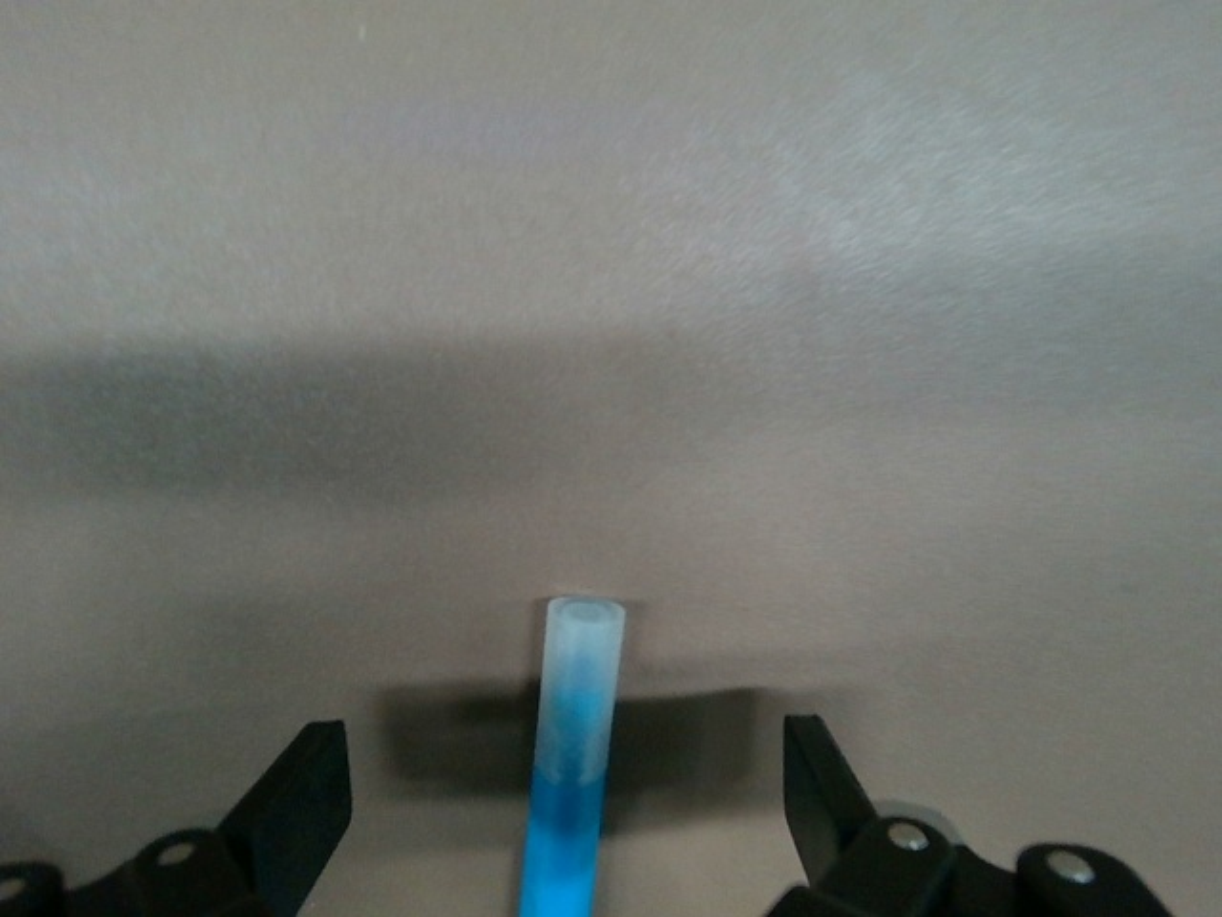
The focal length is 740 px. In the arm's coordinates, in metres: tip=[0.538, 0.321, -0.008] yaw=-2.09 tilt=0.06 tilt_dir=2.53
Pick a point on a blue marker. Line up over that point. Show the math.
Blue marker: pixel (583, 640)
Going straight down, the gripper lands at: (566, 730)
Error right in the picture ≈ 0.005 m
Error up in the picture ≈ 0.028 m
Picture right, in the arm's axes = (cos(yaw), sin(yaw)) = (cos(-2.09), sin(-2.09)) = (-0.496, -0.868)
Picture up, in the arm's axes = (-sin(yaw), cos(yaw)) = (0.868, -0.496)
Move = error right × picture right + error up × picture up = 0.005 × (-0.496, -0.868) + 0.028 × (0.868, -0.496) = (0.022, -0.018) m
Goal = tip + move = (0.538, 0.321) + (0.022, -0.018) = (0.560, 0.303) m
Length of the move = √(0.022² + (-0.018)²) = 0.028 m
Already lined up (within 0.02 m)? 0.028 ≥ 0.02, so no
